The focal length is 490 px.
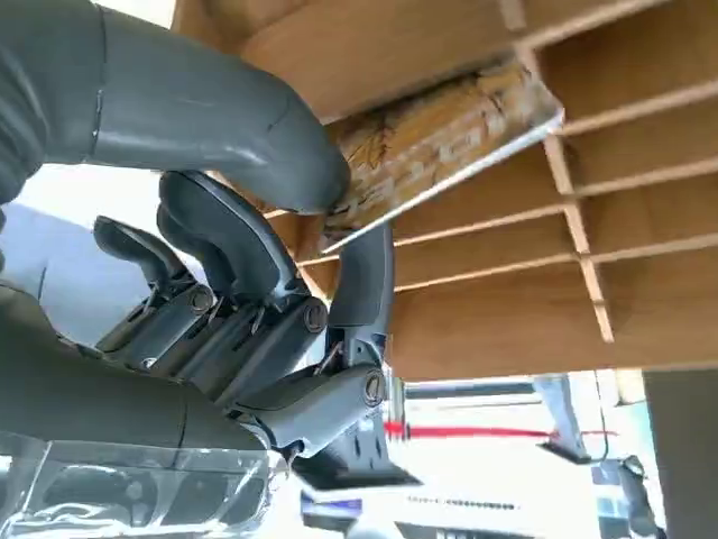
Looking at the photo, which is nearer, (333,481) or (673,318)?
(673,318)

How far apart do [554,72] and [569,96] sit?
0.01 meters

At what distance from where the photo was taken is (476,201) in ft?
0.53

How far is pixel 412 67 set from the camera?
0.420ft

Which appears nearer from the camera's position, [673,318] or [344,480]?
[673,318]

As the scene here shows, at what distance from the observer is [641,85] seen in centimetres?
12.1

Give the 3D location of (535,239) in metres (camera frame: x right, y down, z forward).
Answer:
(0.061, -0.010, 0.170)

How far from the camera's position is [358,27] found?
145 millimetres

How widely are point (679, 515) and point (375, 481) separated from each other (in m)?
1.25

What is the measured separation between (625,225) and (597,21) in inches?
2.83

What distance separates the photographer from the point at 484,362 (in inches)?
8.53

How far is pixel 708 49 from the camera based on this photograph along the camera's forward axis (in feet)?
0.38

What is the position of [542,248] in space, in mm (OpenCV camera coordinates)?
(62, -7, 168)

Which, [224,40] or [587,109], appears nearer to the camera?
[587,109]

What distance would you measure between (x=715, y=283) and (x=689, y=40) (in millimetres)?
104

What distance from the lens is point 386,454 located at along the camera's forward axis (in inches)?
57.77

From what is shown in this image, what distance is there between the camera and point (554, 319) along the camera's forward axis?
208 millimetres

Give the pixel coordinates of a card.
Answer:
[435,139]
